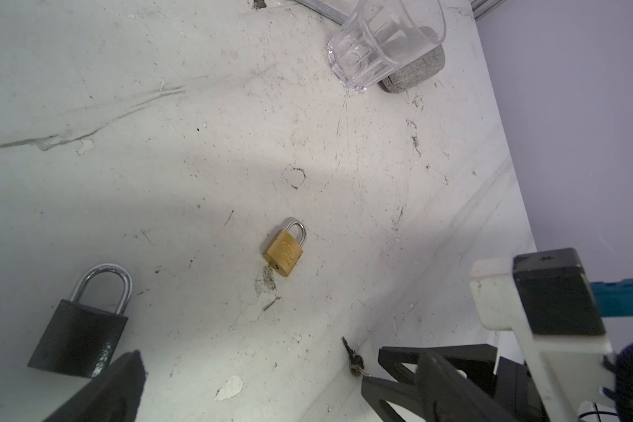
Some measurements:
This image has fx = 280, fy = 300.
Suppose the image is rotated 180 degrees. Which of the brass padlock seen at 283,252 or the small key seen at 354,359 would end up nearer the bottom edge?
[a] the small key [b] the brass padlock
[b]

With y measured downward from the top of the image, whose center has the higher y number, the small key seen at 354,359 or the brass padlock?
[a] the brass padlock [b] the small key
[b]

